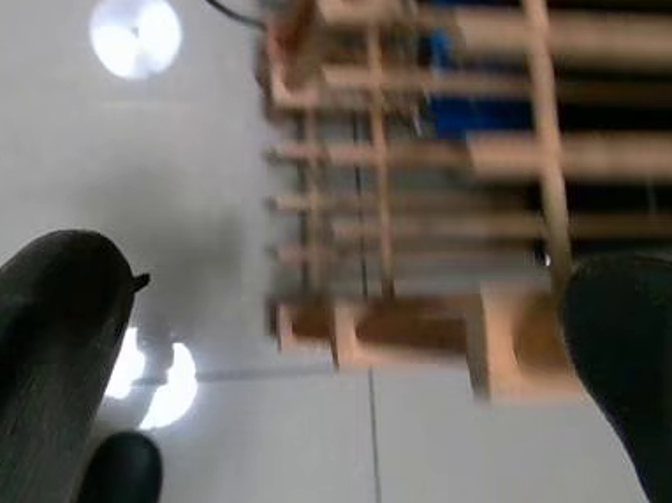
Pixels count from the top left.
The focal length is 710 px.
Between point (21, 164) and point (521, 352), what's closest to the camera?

Point (521, 352).

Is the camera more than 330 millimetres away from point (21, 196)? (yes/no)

Yes.

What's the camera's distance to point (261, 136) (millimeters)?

About 667 millimetres.

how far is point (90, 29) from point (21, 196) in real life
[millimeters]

About 170 millimetres.

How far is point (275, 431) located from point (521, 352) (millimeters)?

About 498 millimetres.

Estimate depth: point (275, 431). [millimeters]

About 659 millimetres.

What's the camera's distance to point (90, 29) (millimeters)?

About 643 millimetres.

